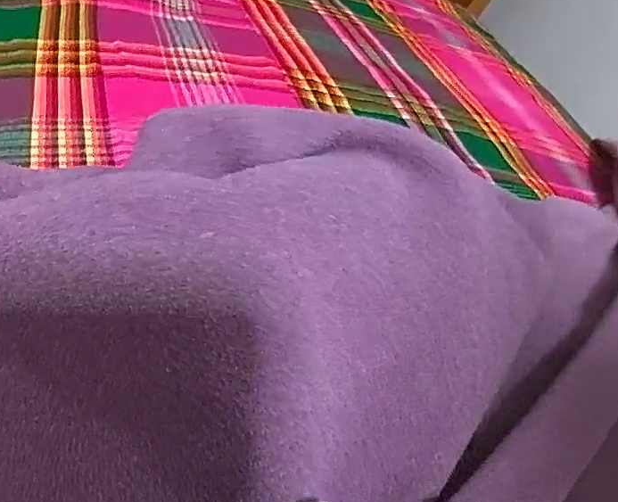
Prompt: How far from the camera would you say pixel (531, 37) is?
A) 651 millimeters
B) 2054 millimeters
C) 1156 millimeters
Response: C

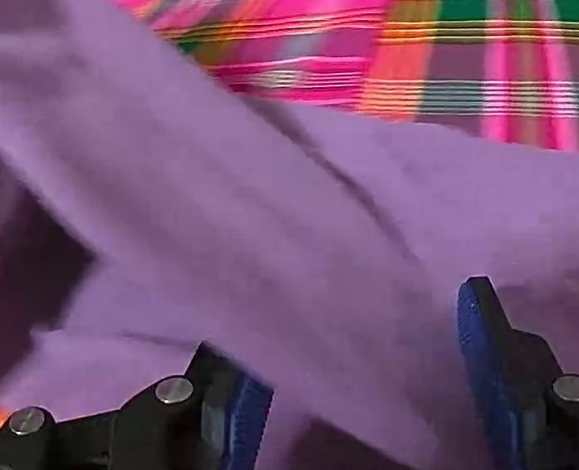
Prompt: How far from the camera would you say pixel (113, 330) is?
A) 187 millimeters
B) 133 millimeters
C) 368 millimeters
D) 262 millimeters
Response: A

